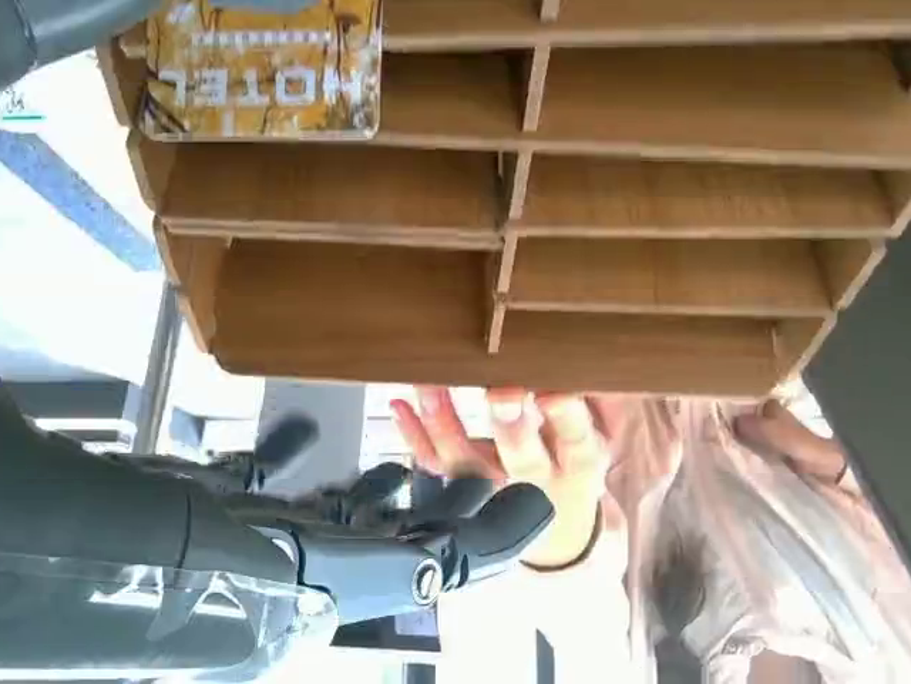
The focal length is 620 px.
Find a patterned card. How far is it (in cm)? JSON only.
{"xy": [264, 64], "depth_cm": 13.7}
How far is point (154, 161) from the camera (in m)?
0.17
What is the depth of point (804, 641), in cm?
70.3
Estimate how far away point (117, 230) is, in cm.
179.3
